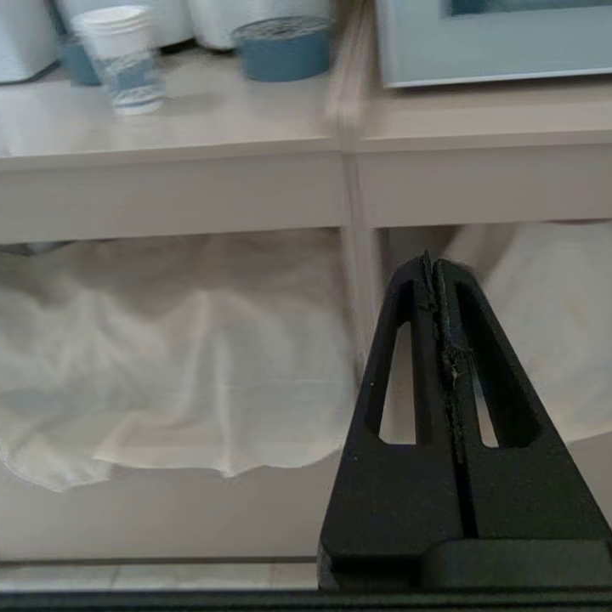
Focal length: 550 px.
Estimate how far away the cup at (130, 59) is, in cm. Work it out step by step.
Actual size ≈ 6.5 cm
Edge pixels: (92, 65), (154, 56)
Apparent size = √((154 − 92)² + (65 − 56)²) = 63 px
Depth = focal length × actual size / apparent size = 550 × 6.5 / 63 = 56.7 cm
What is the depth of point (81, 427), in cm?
89.4
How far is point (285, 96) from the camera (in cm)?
63.6
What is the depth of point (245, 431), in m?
0.85
